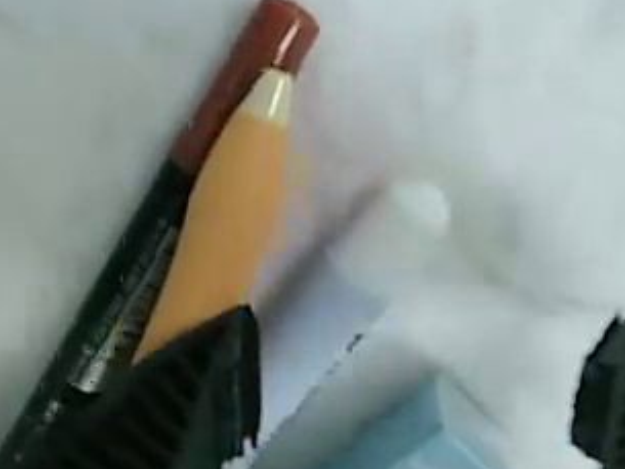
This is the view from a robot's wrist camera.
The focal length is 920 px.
[request] In this picture, how far from the camera is the point at <441, 197>?
A) 0.063 m
B) 0.014 m
C) 0.133 m
D) 0.030 m
[reply] C
[request] What distance is the point at <302, 48> from the camera at?
A) 0.089 m
B) 0.061 m
C) 0.128 m
[reply] C
[request] what is distance of the point at <376, 361> to the camera
A) 0.141 m
B) 0.078 m
[reply] A
[request] Estimate the camera's range to the point at <218, 433>.
A) 0.121 m
B) 0.230 m
[reply] A
[request] Could you work out the distance between the point at <302, 48> and the point at <218, 433>?
A) 0.054 m
B) 0.026 m
[reply] A
